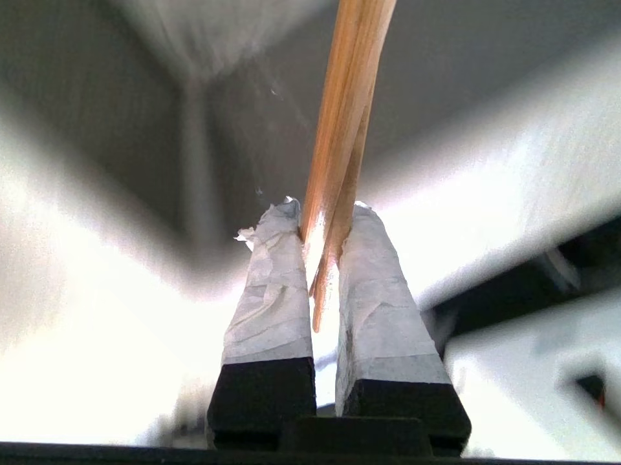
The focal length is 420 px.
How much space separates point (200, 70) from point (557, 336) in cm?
40.2

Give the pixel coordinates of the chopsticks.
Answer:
(345, 122)

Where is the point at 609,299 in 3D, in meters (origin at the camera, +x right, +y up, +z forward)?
(0.287, -0.065, 0.421)

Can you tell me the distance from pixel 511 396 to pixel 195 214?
30.0 centimetres

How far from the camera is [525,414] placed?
33.9cm

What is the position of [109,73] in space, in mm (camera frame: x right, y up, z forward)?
(-133, 105, 265)

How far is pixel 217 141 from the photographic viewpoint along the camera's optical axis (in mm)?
308

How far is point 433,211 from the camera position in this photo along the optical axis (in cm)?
24.1

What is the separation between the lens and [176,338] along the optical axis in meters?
0.24

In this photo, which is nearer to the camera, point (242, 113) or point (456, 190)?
point (456, 190)

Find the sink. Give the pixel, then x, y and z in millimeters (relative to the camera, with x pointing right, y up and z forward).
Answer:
[197,110], at (-91, 98, 329)

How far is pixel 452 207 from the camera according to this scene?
0.24 metres

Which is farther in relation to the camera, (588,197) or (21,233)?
(588,197)

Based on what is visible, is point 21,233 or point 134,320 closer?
point 21,233

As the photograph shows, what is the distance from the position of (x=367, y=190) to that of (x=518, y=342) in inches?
10.90

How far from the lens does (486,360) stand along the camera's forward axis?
40.1 centimetres

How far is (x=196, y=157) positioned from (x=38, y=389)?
18.0cm

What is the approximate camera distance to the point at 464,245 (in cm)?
25.8

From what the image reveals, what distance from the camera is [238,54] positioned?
34.5 centimetres
